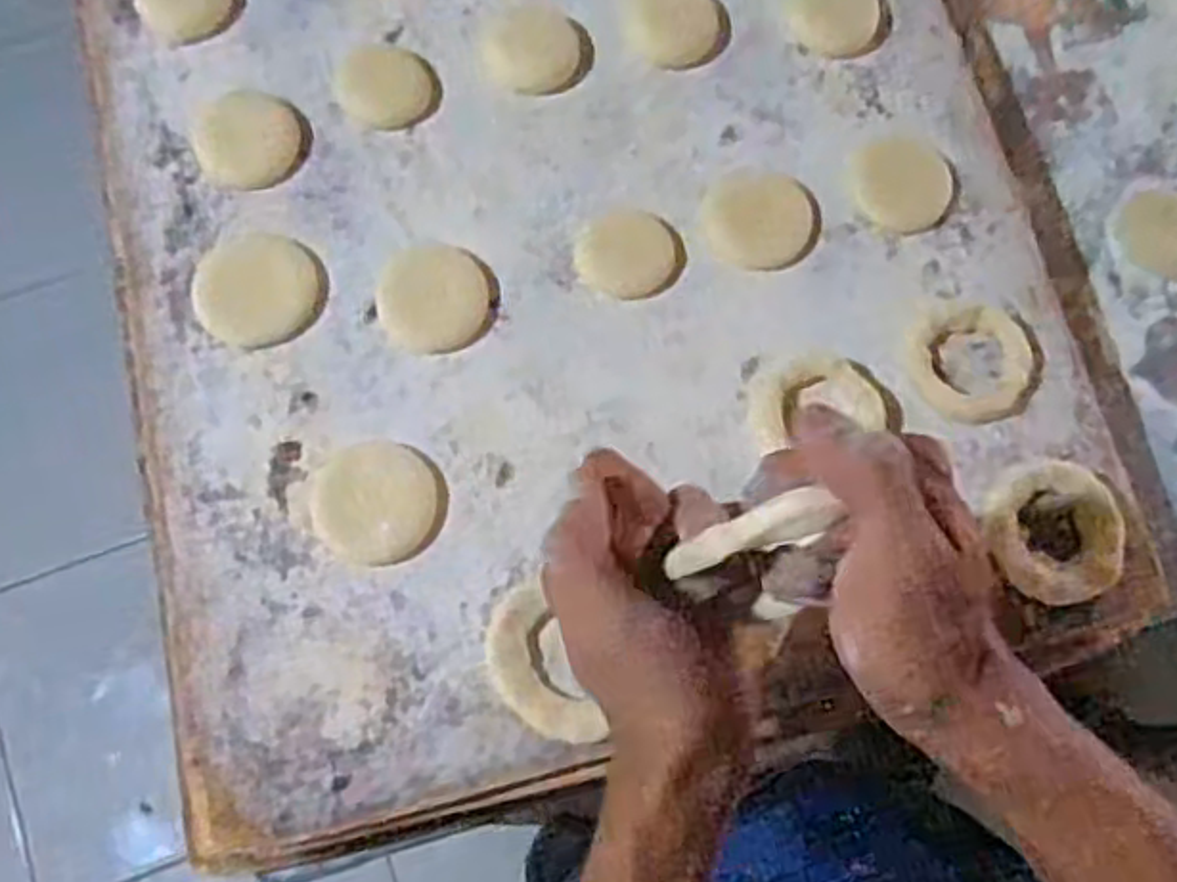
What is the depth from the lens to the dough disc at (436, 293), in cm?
49.8
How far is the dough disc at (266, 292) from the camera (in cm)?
49.7
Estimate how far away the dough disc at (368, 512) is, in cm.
46.9
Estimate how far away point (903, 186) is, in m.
0.525
